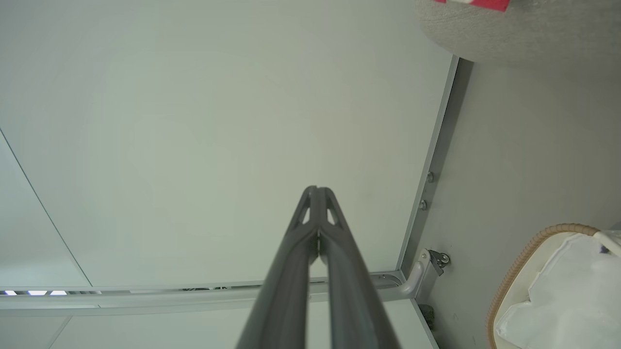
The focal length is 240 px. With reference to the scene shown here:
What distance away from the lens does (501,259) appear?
0.538 meters

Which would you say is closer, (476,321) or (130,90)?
(130,90)

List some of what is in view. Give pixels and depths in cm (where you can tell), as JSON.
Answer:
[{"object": "clothing", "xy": [479, 1]}, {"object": "seat", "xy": [524, 34], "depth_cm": 17.9}]

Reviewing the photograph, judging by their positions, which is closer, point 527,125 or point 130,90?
point 527,125

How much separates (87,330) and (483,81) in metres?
1.306

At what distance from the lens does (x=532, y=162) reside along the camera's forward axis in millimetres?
462

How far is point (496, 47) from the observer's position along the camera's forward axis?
0.221 m

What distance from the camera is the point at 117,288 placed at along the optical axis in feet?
2.721

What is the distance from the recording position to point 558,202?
413 millimetres

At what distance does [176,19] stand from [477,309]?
3.337ft

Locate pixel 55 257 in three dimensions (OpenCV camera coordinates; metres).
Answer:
(-0.816, 0.268, 0.718)

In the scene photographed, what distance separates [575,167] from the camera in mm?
383

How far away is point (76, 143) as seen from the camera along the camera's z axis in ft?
1.906

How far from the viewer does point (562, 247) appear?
0.314 meters

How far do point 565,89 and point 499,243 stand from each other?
13.70 inches

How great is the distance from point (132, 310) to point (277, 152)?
69.4 cm

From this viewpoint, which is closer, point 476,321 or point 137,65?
point 137,65

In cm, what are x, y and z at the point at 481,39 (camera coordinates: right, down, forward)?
(16.9, -13.2, 22.7)
